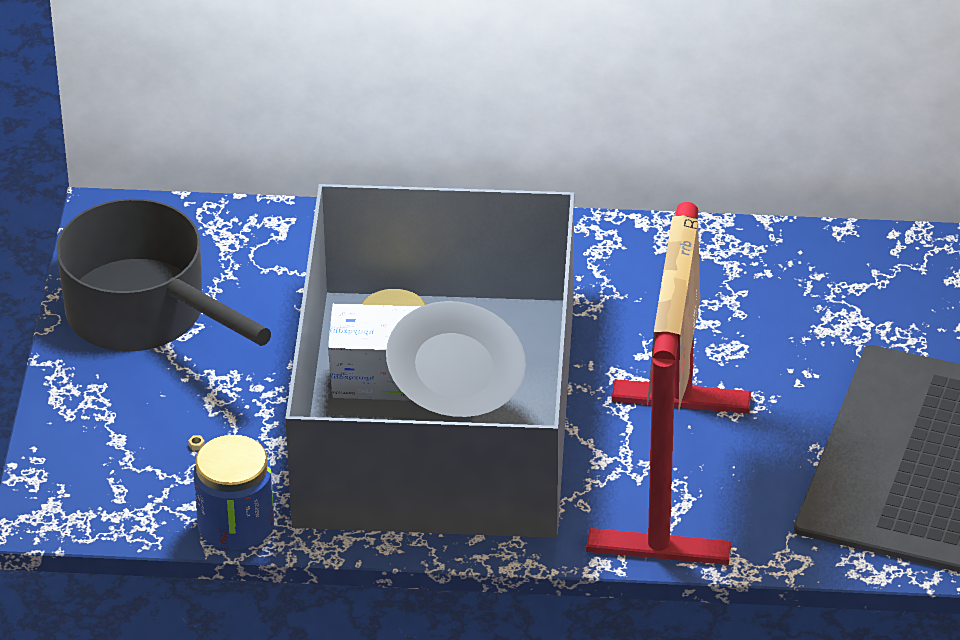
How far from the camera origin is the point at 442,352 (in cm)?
459.9

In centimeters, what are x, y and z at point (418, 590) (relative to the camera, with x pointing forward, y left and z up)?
(545.6, 8.3, -36.7)

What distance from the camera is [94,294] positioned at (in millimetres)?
4710

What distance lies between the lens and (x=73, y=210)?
495.5cm

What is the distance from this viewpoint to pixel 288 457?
4468 mm

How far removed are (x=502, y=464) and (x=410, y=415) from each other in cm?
24.7

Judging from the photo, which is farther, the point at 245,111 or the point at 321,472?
the point at 245,111

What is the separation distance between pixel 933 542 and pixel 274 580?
0.739 metres

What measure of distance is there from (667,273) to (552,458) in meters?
0.243

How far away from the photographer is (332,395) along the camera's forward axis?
4693 mm

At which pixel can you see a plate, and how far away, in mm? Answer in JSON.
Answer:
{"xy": [455, 358], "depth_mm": 4597}

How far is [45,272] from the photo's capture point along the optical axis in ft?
19.513

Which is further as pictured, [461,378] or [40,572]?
[40,572]

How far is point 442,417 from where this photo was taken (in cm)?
467.0

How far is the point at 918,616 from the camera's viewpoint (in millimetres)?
5411

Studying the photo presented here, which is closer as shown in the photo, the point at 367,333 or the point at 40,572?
the point at 367,333

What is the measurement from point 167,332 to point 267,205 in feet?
0.897

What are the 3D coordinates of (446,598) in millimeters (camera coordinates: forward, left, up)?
(5445, 45, -377)
